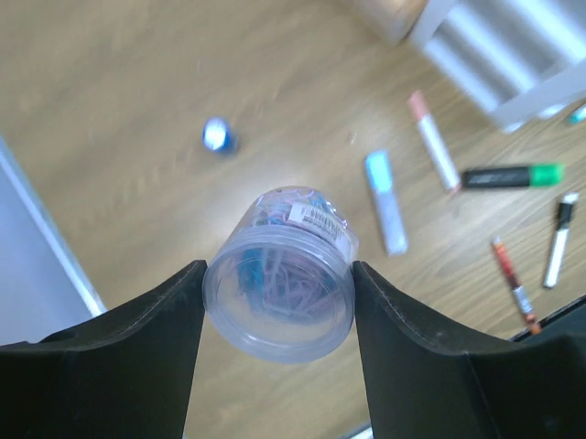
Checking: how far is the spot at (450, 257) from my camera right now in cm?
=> around 42.5cm
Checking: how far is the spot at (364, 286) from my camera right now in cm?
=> around 12.1cm
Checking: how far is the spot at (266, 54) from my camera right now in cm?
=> around 42.8cm
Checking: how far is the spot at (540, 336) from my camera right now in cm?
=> around 42.2cm
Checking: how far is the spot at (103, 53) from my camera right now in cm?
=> around 43.4cm
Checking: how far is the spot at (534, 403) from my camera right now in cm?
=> around 4.1cm
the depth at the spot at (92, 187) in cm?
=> around 43.7cm
